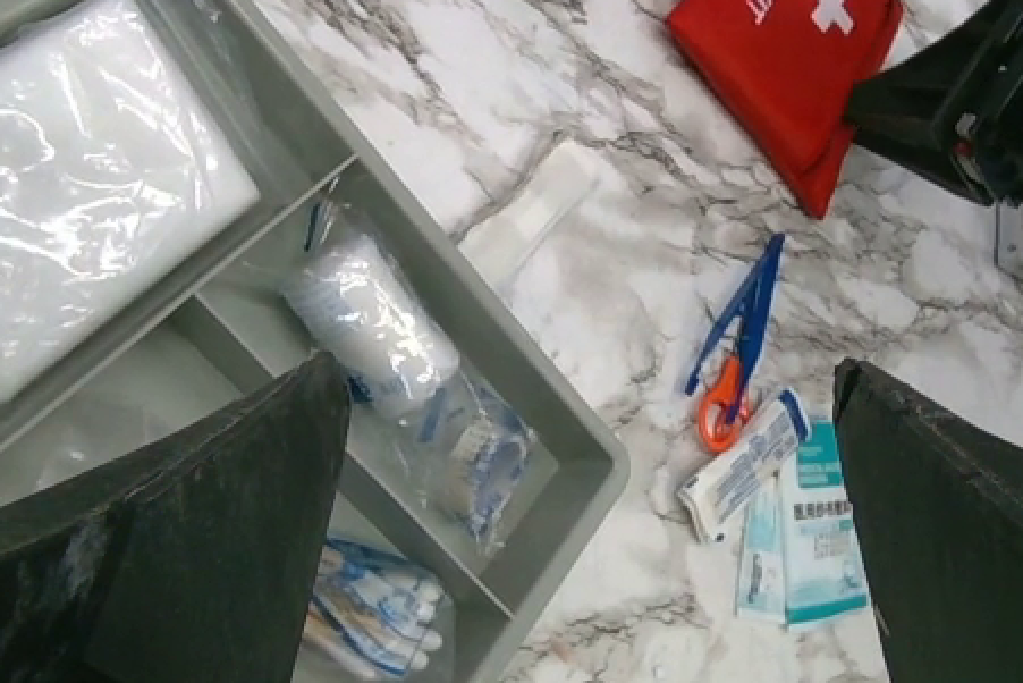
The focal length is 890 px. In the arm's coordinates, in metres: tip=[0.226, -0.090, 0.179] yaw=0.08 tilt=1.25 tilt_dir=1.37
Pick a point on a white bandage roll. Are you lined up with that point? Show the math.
White bandage roll: at (348, 296)
Going straight down, the gripper lands at: (256, 445)
Offset right in the image: about 0.011 m
Offset up in the image: about 0.042 m
Image right, in the arm's axes = (cos(yaw), sin(yaw)) = (cos(0.08), sin(0.08)) = (0.997, 0.080)
Image up, in the arm's axes = (-sin(yaw), cos(yaw)) = (-0.080, 0.997)
Move = offset right * image right + offset up * image up = 0.011 * (0.997, 0.080) + 0.042 * (-0.080, 0.997) = (0.008, 0.043) m
New position = tip + move = (0.226, -0.090) + (0.008, 0.043) = (0.234, -0.047) m
Length of the move = sqrt(0.008^2 + 0.043^2) = 0.044 m
Lined up (within 0.02 m)? 0.044 >= 0.02, so no
